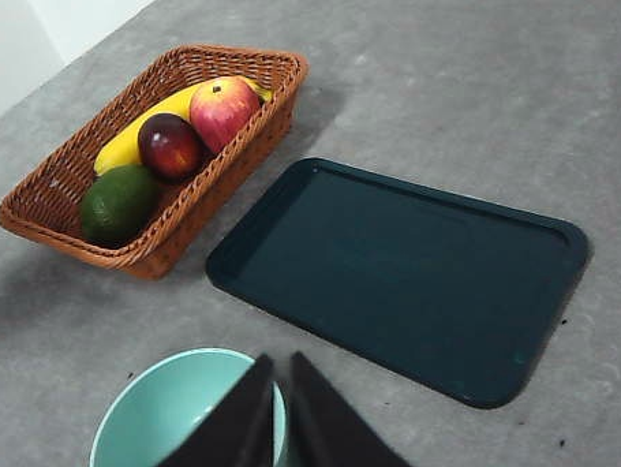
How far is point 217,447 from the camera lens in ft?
0.280

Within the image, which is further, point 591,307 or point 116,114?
point 116,114

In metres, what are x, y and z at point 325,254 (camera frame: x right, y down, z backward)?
(0.012, 0.017, -0.502)

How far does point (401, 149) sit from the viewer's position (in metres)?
0.579

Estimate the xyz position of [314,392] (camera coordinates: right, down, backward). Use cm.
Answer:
(0.1, 2.7, -10.3)

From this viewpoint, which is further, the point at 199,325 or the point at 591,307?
the point at 199,325

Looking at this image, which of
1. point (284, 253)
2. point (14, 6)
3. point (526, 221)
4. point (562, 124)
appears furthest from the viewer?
point (14, 6)

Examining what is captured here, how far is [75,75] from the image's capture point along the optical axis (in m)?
0.842

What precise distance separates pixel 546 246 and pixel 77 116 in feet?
1.888

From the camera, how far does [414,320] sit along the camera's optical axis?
440 millimetres

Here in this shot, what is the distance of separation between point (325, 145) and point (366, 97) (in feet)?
0.268

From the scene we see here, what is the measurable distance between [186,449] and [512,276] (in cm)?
39.8

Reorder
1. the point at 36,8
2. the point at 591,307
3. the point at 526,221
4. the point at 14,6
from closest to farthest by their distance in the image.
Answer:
1. the point at 591,307
2. the point at 526,221
3. the point at 14,6
4. the point at 36,8

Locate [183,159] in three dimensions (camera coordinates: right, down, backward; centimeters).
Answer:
(-12.0, -7.0, -57.3)

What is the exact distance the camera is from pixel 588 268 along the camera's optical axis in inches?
17.54

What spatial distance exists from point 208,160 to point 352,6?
0.334 m

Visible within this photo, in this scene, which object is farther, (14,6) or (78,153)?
(14,6)

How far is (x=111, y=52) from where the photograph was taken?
86.6cm

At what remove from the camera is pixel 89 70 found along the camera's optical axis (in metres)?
0.844

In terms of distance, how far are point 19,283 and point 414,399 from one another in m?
0.382

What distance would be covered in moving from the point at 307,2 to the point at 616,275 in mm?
566

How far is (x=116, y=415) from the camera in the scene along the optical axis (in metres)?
0.372

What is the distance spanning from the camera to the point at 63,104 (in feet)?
2.598
